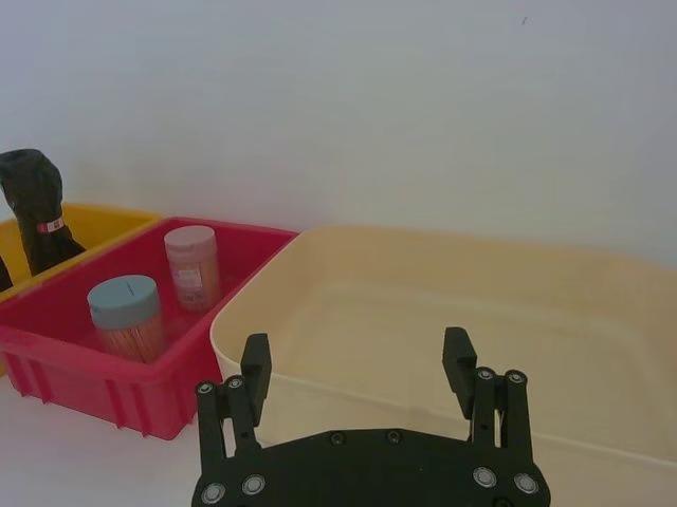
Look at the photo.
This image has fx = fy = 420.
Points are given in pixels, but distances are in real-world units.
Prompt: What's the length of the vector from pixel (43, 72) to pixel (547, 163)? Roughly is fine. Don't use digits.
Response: Fifty-seven centimetres

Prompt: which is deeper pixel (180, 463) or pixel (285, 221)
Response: Pixel (285, 221)

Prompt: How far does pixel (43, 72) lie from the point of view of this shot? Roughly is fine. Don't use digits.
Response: Forty-nine centimetres

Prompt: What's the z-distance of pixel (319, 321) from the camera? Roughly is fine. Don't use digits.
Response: Forty-three centimetres

